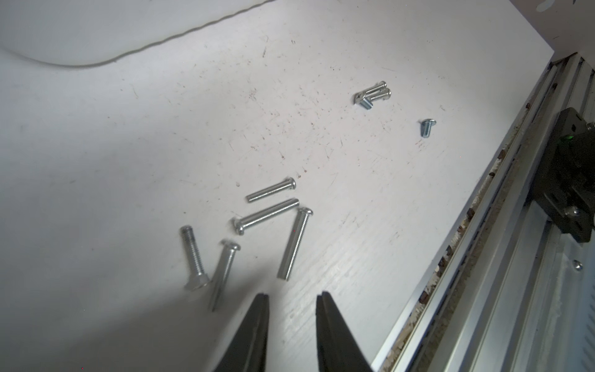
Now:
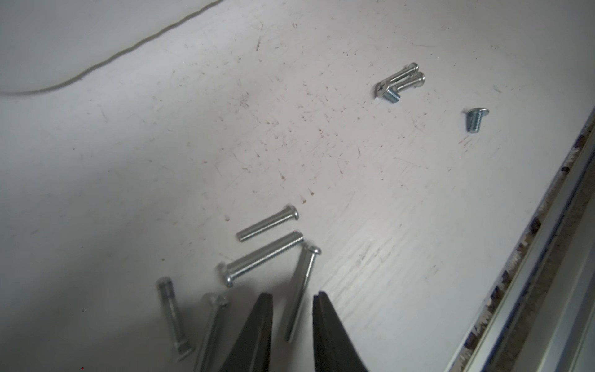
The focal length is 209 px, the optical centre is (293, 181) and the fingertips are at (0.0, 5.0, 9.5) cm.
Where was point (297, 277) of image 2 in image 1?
[293, 232]
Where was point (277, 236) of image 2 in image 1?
[278, 201]
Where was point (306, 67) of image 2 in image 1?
[301, 74]
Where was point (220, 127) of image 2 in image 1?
[232, 113]
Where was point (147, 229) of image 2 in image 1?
[171, 187]
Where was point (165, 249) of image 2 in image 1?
[186, 204]
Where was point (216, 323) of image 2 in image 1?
[229, 261]
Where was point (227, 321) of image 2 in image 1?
[237, 261]
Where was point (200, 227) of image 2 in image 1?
[216, 189]
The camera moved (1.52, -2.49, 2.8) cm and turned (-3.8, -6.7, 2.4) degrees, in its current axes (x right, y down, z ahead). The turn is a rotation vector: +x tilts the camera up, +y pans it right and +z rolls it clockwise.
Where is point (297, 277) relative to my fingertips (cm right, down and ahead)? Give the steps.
Same point in image 1: (293, 232)
Lens distortion: small
With the camera's turn undone = (293, 232) rotated by (3.8, 6.7, -2.4) degrees = (319, 217)
Shift in y = 217 - 277 = -60 px
Pixels from centre = 217 - 181 = 36 px
Depth = (focal length × move down - pixels from centre × move ahead) / shift = (209 × (-2.49) - 36 × 2.8) / (-60) = (-520.41 - 100.8) / (-60) = -621.21 / (-60) = 10.4 cm
Right of the camera ≈ 0.2 cm
Down from the camera ≈ 4.4 cm
Offset = (right, down, depth) - fingertips = (0.2, 4.4, 10.4) - (0.0, 5.0, 9.5) = (0.2, -0.6, 0.9) cm
Between the fingers? maybe
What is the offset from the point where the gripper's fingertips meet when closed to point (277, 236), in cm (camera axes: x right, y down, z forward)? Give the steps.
Same point in image 1: (278, 201)
Lens distortion: small
With the camera's turn undone = (278, 201) rotated by (3.8, 6.7, -2.4) degrees = (303, 187)
Shift in y = 187 - 236 = -49 px
Pixels from centre = 187 - 181 = 6 px
Depth = (focal length × move down - pixels from centre × move ahead) / shift = (209 × (-2.49) - 6 × 2.8) / (-49) = (-520.41 - 16.8) / (-49) = -537.21 / (-49) = 11.0 cm
Right of the camera ≈ -0.8 cm
Down from the camera ≈ 2.7 cm
Offset = (right, down, depth) - fingertips = (-0.8, 2.7, 11.0) - (0.0, 5.0, 9.5) = (-0.8, -2.3, 1.5) cm
Between the fingers? no
